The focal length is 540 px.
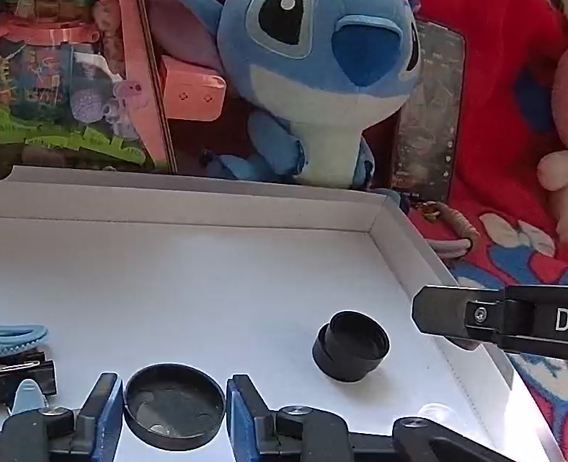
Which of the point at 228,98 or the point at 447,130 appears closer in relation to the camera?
the point at 228,98

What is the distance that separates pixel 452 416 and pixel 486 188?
0.999 ft

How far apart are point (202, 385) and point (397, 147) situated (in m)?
0.338

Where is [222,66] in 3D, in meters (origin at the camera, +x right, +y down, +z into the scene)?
(-0.037, -0.106, 0.336)

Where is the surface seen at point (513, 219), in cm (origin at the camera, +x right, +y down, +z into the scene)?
(22.9, -1.3, 50.1)

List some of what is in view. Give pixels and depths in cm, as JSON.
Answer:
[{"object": "black binder clip", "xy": [12, 376], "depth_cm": 18.6}, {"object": "blue hair clip", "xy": [3, 336], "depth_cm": 20.3}, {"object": "Stitch", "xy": [315, 60], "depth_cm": 30.9}, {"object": "black round container", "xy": [351, 347], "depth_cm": 26.3}, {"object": "pink triangular toy box", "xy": [45, 39], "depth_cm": 26.6}, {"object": "white shallow box", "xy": [153, 227], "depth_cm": 31.9}]

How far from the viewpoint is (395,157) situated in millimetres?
456

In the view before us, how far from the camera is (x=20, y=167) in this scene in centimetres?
28.0

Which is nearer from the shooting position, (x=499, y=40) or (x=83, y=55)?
(x=83, y=55)

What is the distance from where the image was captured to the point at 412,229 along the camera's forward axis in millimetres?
354

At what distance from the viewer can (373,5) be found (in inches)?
11.98

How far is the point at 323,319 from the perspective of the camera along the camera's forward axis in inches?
11.87

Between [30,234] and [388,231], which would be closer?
[30,234]

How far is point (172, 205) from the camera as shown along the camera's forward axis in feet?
1.059

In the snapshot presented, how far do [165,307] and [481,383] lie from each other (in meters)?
0.180

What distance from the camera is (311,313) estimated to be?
0.302m

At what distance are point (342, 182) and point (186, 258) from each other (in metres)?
0.127

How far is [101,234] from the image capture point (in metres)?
0.299
